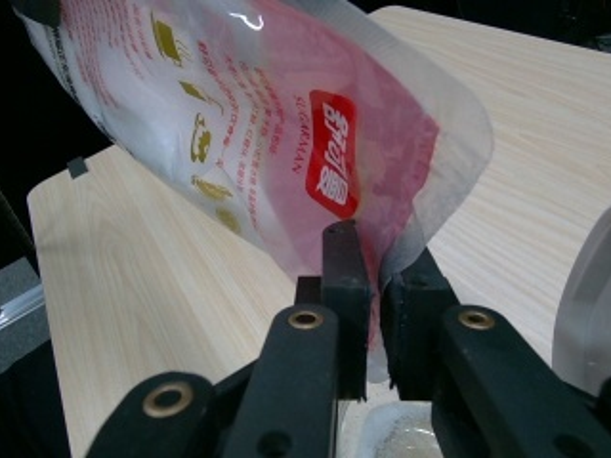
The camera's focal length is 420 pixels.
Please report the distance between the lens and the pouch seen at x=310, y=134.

11.2 centimetres

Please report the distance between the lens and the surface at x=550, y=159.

33.7 centimetres

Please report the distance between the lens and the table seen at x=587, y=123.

35.6 centimetres

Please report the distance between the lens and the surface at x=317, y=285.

9.0 centimetres

